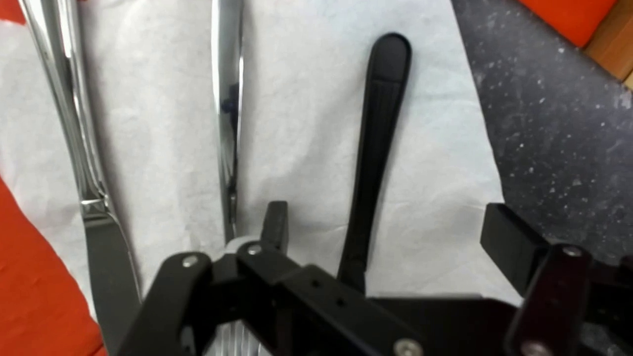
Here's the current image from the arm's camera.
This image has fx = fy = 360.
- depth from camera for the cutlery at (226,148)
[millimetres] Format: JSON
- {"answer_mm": 153}
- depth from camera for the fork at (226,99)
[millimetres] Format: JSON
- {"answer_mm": 147}
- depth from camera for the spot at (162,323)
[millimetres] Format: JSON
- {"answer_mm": 84}
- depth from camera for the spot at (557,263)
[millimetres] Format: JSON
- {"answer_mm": 106}
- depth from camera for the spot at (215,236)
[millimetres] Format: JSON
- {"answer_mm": 162}
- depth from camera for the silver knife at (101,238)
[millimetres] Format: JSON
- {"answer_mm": 158}
